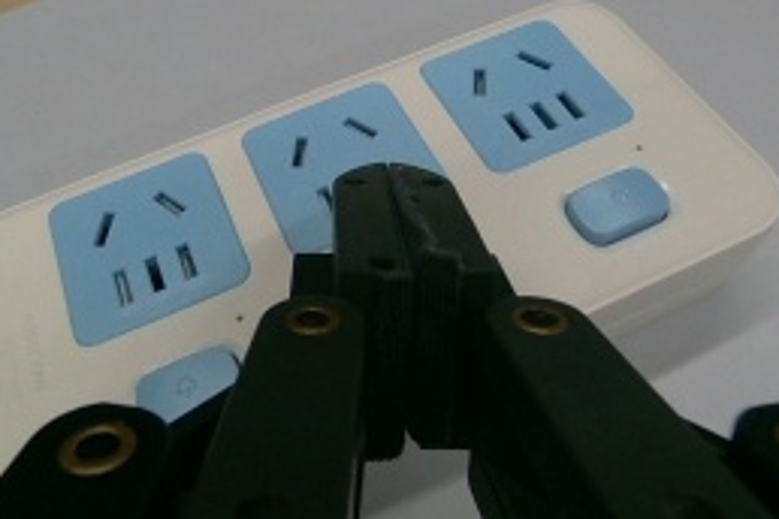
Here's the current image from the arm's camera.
Drawing a vertical divider line midway between the power strip and the blue switch button at pixel x=620, y=206, which side of it is the blue switch button at pixel x=620, y=206 on, right or left?

right

Setting something down next to the blue switch button at pixel x=620, y=206 but not between the blue switch button at pixel x=620, y=206 and the power strip, which side of the blue switch button at pixel x=620, y=206 should it go, right or left?

right

